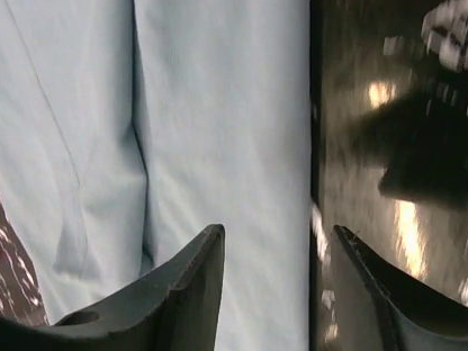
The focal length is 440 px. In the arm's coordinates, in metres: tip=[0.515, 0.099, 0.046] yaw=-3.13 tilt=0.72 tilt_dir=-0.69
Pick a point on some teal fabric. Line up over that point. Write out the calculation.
Teal fabric: at (123, 43)
Going straight down, the gripper lands at: (324, 195)
Gap right in the image ≈ -0.093 m
Gap up in the image ≈ 0.053 m
Image right, in the arm's axes = (cos(yaw), sin(yaw)) = (cos(-3.13), sin(-3.13)) = (-1.000, -0.012)
Image up, in the arm's axes = (-sin(yaw), cos(yaw)) = (0.012, -1.000)
Move = gap right × image right + gap up × image up = -0.093 × (-1.000, -0.012) + 0.053 × (0.012, -1.000) = (0.094, -0.052) m
Goal = tip + move = (0.515, 0.099) + (0.094, -0.052) = (0.609, 0.047) m
Distance to move = √(0.094² + (-0.052)²) = 0.107 m
Lined up to begin with (within 0.02 m)? 0.107 ≥ 0.02, so no
